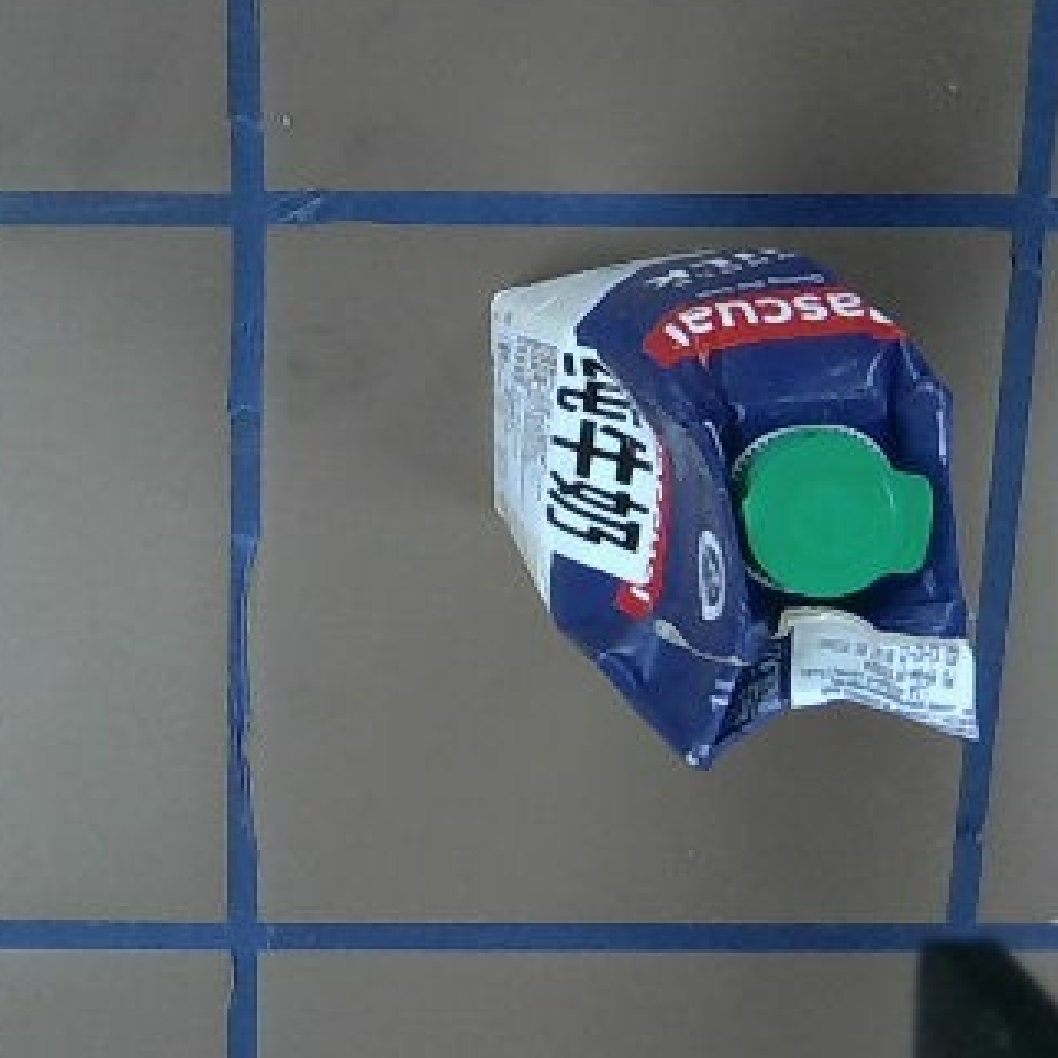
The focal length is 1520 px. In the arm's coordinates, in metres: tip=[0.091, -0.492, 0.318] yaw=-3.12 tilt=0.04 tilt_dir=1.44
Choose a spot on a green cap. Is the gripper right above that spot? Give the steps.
Green cap: at (835, 519)
Spot straight below the gripper: (374, 481)
Offset right in the image ~ 0.083 m
Offset up in the image ~ 0.024 m (measured in the arm's xy plane; from this camera angle, the point appears below the landing spot)
Image right, in the arm's axes = (cos(yaw), sin(yaw)) = (cos(-3.12), sin(-3.12)) = (-1.000, -0.022)
Image up, in the arm's axes = (-sin(yaw), cos(yaw)) = (0.022, -1.000)
Move = offset right * image right + offset up * image up = 0.083 * (-1.000, -0.022) + 0.024 * (0.022, -1.000) = (-0.082, -0.026) m
Goal = tip + move = (0.091, -0.492) + (-0.082, -0.026) = (0.009, -0.518) m
Distance to move = sqrt((-0.082)**2 + (-0.026)**2) = 0.086 m
Lined up (within 0.02 m)? 0.086 >= 0.02, so no
